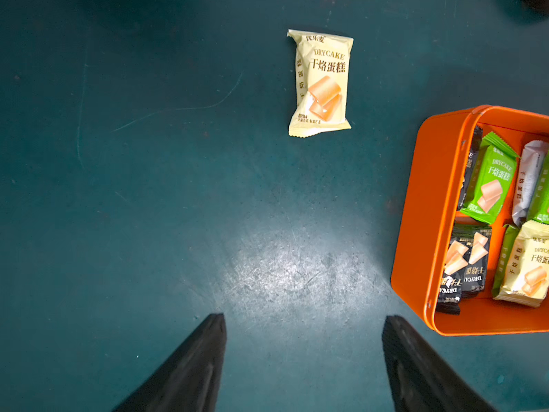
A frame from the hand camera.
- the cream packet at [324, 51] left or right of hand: Right.
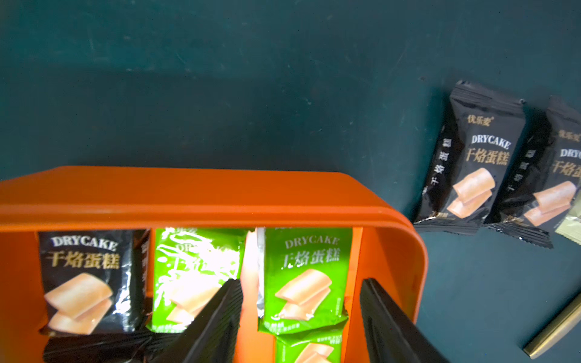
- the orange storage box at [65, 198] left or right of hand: Left.
